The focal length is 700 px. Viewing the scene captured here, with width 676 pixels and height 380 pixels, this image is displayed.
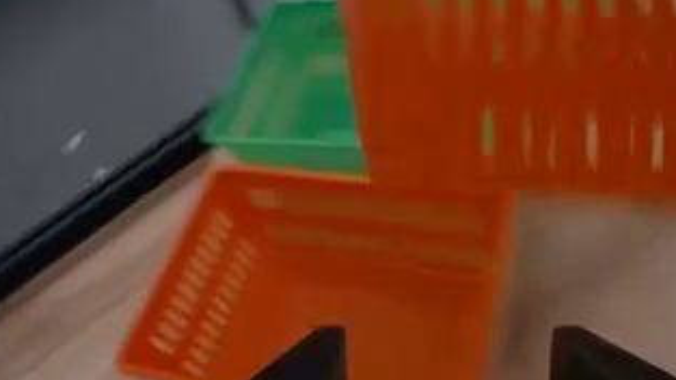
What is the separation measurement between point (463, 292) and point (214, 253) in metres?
0.131

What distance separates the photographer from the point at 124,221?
50.2cm

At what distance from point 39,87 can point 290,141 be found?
6.667 feet

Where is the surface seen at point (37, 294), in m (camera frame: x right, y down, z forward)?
(-0.200, 0.071, 0.481)

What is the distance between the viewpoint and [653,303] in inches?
14.02

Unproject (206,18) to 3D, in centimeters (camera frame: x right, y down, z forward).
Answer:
(-39.2, -51.5, 219.4)

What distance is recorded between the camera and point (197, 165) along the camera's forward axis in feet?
1.689

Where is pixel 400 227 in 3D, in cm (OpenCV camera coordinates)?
(3.2, 1.9, 35.1)

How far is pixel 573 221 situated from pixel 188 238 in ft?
0.713

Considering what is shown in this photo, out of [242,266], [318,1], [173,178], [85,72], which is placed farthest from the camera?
[85,72]

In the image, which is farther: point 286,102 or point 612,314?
point 286,102

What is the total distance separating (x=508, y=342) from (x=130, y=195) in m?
0.287

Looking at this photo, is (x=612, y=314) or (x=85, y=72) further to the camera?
(x=85, y=72)

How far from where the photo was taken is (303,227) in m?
0.369

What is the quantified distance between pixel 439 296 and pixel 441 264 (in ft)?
0.066

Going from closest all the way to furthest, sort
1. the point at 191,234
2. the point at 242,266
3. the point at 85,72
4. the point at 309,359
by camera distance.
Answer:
1. the point at 309,359
2. the point at 191,234
3. the point at 242,266
4. the point at 85,72

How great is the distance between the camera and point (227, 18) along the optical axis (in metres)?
2.168

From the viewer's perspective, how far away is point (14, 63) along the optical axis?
2.299 meters

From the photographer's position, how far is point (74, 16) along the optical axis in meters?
2.382

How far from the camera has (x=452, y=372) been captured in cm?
34.4

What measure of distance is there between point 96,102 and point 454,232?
74.78 inches

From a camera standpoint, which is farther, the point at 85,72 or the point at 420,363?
the point at 85,72

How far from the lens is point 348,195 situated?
0.341 m
